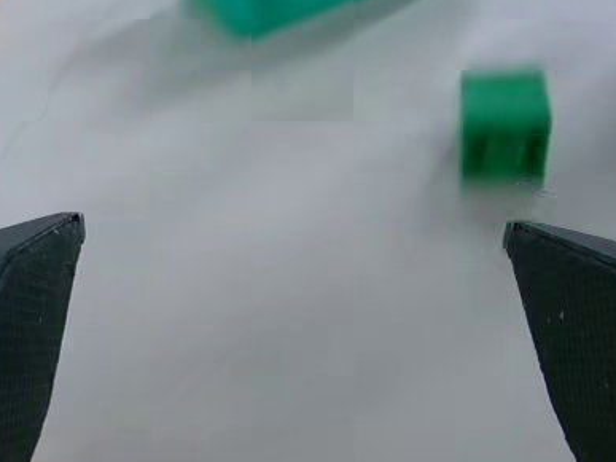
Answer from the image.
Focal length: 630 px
<question>Judging from the image, how far is the spot at pixel [288, 96] from the block at [505, 126]?
A: 5.2 inches
B: 11.3 inches</question>
<answer>A</answer>
<question>From the camera, how far is the block at [505, 126]?
A: 5.4 inches
B: 9.7 inches
C: 31.6 inches
D: 17.5 inches</question>
<answer>B</answer>
<question>please estimate depth for the spot at pixel [589, 360]
A: 6.8 inches
B: 3.2 inches</question>
<answer>B</answer>
<question>The spot at pixel [19, 289] — depth?
A: 0.6 inches
B: 0.3 inches
C: 1.3 inches
D: 2.9 inches</question>
<answer>D</answer>
<question>Tell me how far into the scene the spot at pixel [34, 327] sits, measured from the camera.
A: 1.1 inches
B: 3.0 inches
C: 0.6 inches
D: 1.8 inches</question>
<answer>B</answer>
<question>Find the depth of the spot at pixel [50, 96].
A: 29.3 inches
B: 106.8 inches
C: 56.0 inches
D: 15.4 inches</question>
<answer>D</answer>
<question>Which is more close to camera, the spot at pixel [288, 96] or the spot at pixel [362, 11]?
A: the spot at pixel [362, 11]
B: the spot at pixel [288, 96]</question>
<answer>B</answer>
